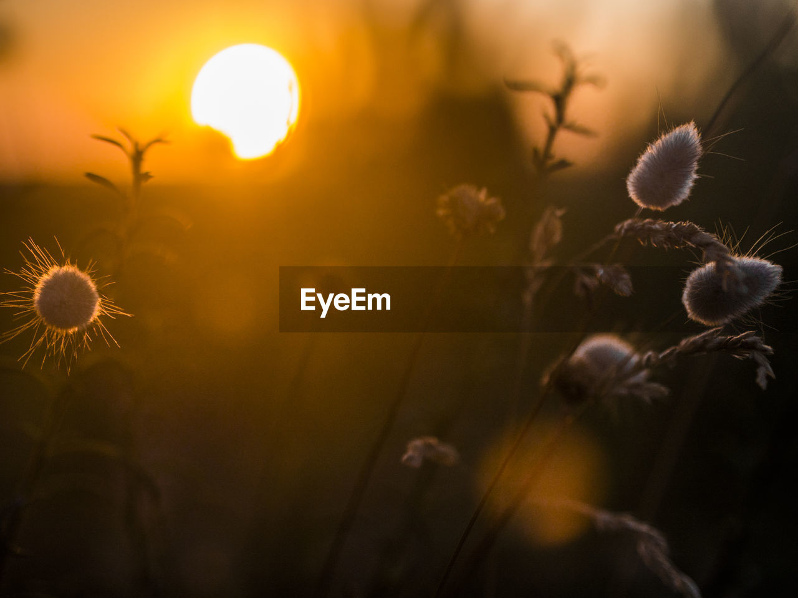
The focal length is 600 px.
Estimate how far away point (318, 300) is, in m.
0.176
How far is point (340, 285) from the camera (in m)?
0.180
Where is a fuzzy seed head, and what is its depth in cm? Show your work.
Pixel: (729, 289)
Endpoints: (684, 305), (781, 270)
Span in the image = √((781 - 684)² + (305 - 270)²) = 103 px
Real span ≈ 2.2 cm
Depth = focal length · real span / span in the image = 600 · 2.2 / 103 = 12.8 cm
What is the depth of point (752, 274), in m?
0.126
